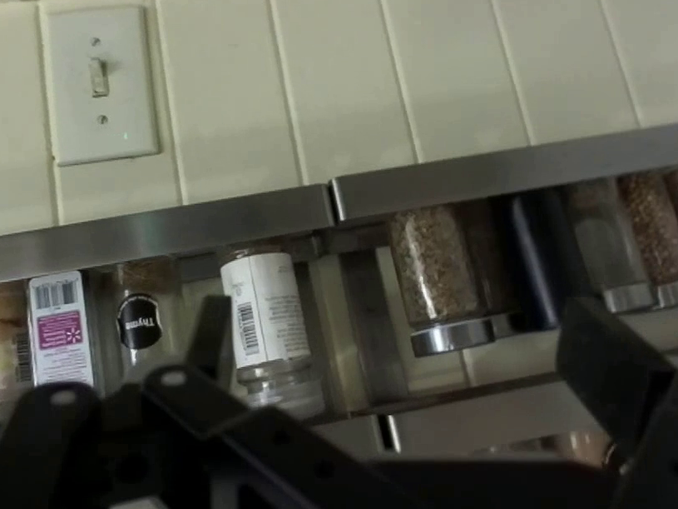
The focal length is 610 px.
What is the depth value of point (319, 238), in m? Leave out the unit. 0.381
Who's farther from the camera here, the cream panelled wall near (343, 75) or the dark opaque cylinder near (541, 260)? cream panelled wall
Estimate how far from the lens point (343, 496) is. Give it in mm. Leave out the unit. 79
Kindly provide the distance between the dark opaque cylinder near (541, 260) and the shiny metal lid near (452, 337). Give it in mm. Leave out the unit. 69
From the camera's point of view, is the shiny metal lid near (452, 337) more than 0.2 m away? yes
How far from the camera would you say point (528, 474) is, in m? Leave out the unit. 0.096
